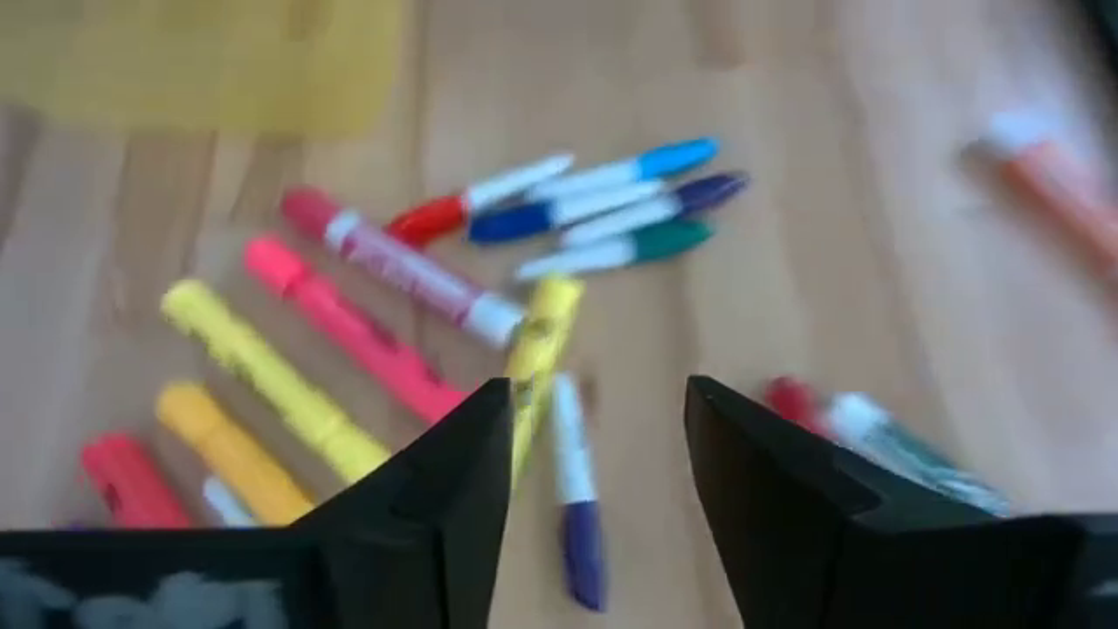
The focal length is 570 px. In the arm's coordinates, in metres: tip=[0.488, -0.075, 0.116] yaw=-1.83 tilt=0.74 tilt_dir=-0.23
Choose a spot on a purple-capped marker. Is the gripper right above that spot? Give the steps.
Purple-capped marker: at (704, 193)
Going straight down, the gripper lands at: (591, 472)
Offset right in the image: about 0.053 m
Offset up in the image: about 0.119 m
Image right, in the arm's axes = (cos(yaw), sin(yaw)) = (cos(-1.83), sin(-1.83)) = (-0.256, -0.967)
Image up, in the arm's axes = (-sin(yaw), cos(yaw)) = (0.967, -0.256)
Move = offset right * image right + offset up * image up = 0.053 * (-0.256, -0.967) + 0.119 * (0.967, -0.256) = (0.102, -0.082) m
Goal = tip + move = (0.488, -0.075) + (0.102, -0.082) = (0.590, -0.157) m
Distance to move = sqrt(0.102^2 + (-0.082)^2) = 0.131 m
Lined up (within 0.02 m)? 0.131 >= 0.02, so no
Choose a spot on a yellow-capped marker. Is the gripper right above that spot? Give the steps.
Yellow-capped marker: at (238, 460)
Going straight down, the gripper lands at: (591, 472)
Offset right in the image: about -0.130 m
Offset up in the image: about 0.003 m
Image right, in the arm's axes = (cos(yaw), sin(yaw)) = (cos(-1.83), sin(-1.83)) = (-0.256, -0.967)
Image up, in the arm's axes = (-sin(yaw), cos(yaw)) = (0.967, -0.256)
Move = offset right * image right + offset up * image up = -0.130 * (-0.256, -0.967) + 0.003 * (0.967, -0.256) = (0.036, 0.125) m
Goal = tip + move = (0.488, -0.075) + (0.036, 0.125) = (0.524, 0.050) m
Distance to move = sqrt(0.036^2 + 0.125^2) = 0.130 m
Lined up (within 0.02 m)? 0.130 >= 0.02, so no
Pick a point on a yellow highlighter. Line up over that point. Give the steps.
Yellow highlighter: at (552, 308)
Going straight down, the gripper lands at: (591, 472)
Offset right in the image: about -0.014 m
Offset up in the image: about 0.061 m
Image right, in the arm's axes = (cos(yaw), sin(yaw)) = (cos(-1.83), sin(-1.83)) = (-0.256, -0.967)
Image up, in the arm's axes = (-sin(yaw), cos(yaw)) = (0.967, -0.256)
Move = offset right * image right + offset up * image up = -0.014 * (-0.256, -0.967) + 0.061 * (0.967, -0.256) = (0.063, -0.002) m
Goal = tip + move = (0.488, -0.075) + (0.063, -0.002) = (0.551, -0.077) m
Distance to move = sqrt(0.063^2 + (-0.002)^2) = 0.063 m
Lined up to begin with (within 0.02 m)? 0.063 >= 0.02, so no
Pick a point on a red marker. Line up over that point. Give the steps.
Red marker: at (126, 477)
Going straight down, the gripper lands at: (591, 472)
Offset right in the image: about -0.169 m
Offset up in the image: about -0.003 m
Image right, in the arm's axes = (cos(yaw), sin(yaw)) = (cos(-1.83), sin(-1.83)) = (-0.256, -0.967)
Image up, in the arm's axes = (-sin(yaw), cos(yaw)) = (0.967, -0.256)
Move = offset right * image right + offset up * image up = -0.169 * (-0.256, -0.967) + (-0.003) * (0.967, -0.256) = (0.040, 0.164) m
Goal = tip + move = (0.488, -0.075) + (0.040, 0.164) = (0.528, 0.089) m
Distance to move = sqrt(0.040^2 + 0.164^2) = 0.169 m
Lined up to begin with (within 0.02 m)? 0.169 >= 0.02, so no
